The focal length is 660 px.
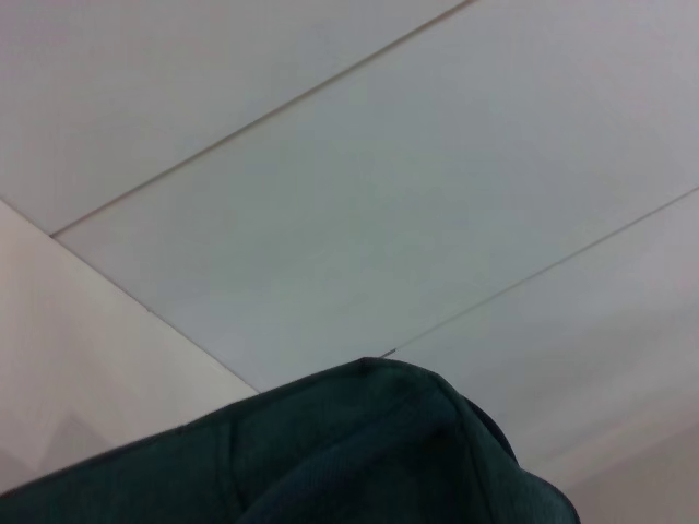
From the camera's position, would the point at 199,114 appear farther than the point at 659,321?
No

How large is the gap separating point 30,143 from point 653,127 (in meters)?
0.48

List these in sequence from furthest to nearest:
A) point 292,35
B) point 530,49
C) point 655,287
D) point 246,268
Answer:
point 655,287, point 246,268, point 530,49, point 292,35

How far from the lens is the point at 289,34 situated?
38.0cm

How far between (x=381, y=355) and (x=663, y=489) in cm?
113.6

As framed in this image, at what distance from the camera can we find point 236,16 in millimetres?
361

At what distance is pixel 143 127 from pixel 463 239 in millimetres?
310

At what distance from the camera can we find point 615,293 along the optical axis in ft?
2.63

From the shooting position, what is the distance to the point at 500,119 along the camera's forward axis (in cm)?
49.4

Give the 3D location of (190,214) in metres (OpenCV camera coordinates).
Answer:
(-0.104, -0.035, 0.458)

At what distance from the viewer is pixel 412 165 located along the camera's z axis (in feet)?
1.63

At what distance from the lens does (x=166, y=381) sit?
495 millimetres

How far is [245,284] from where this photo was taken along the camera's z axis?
0.54 meters

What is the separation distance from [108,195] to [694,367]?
1067mm

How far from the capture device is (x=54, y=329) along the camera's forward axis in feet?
1.27

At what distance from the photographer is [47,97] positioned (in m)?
0.36

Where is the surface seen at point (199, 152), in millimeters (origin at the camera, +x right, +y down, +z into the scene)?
(-90, -71, 420)

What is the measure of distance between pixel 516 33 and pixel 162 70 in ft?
0.74

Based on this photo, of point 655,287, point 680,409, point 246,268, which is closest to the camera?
point 246,268

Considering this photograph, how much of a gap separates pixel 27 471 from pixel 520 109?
392 millimetres

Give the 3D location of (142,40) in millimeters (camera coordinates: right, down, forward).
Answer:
(-105, -118, 353)
